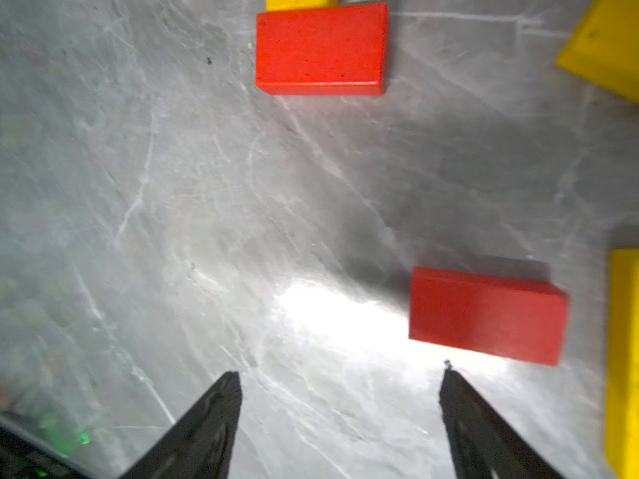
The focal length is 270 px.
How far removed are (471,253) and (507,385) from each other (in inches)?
2.48

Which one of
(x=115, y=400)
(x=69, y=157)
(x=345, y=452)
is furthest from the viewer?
(x=115, y=400)

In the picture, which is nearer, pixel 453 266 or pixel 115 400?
pixel 453 266

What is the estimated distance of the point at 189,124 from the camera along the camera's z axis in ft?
0.515

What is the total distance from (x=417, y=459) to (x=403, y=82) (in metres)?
0.181

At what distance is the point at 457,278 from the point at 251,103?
0.429 ft

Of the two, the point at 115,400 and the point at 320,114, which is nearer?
the point at 320,114

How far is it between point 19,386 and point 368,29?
38.2 cm

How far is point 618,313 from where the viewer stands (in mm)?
106

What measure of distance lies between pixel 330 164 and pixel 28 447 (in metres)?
0.377

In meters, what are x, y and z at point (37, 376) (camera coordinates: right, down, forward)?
(-0.243, 0.110, 0.243)

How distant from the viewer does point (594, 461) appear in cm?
12.1

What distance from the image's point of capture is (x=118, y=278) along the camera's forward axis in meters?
0.194

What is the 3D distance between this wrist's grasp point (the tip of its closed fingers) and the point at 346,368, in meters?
0.060

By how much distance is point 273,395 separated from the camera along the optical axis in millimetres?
169

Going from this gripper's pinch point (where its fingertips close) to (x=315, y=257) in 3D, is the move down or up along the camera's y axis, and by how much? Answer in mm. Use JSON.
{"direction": "up", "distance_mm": 40}

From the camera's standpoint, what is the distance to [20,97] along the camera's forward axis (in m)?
0.195

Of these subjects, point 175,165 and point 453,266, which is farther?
point 175,165

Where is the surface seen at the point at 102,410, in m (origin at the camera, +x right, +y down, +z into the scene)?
(-0.174, 0.128, 0.225)

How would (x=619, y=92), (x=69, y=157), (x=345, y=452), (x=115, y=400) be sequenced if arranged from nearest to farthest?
(x=619, y=92), (x=345, y=452), (x=69, y=157), (x=115, y=400)

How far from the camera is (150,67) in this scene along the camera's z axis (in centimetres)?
15.9

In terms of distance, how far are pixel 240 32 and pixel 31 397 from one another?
0.335 m

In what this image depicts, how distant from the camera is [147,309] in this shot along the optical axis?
0.626 ft

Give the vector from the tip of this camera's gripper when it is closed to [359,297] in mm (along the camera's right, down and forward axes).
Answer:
(18, -21, 47)

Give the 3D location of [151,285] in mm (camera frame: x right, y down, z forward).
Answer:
(-112, 29, 186)

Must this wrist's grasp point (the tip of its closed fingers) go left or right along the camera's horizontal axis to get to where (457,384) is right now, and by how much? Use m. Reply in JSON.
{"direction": "right", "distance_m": 0.039}

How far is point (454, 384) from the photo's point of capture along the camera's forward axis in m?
0.082
